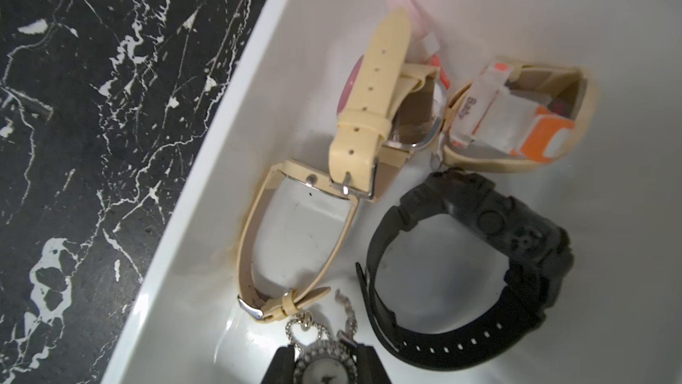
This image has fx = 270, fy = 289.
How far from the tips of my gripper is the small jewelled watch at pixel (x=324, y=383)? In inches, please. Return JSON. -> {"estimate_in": 0.5}
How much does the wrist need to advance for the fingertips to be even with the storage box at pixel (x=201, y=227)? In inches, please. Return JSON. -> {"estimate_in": 0.7}
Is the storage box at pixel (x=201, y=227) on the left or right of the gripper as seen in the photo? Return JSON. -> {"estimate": "left"}
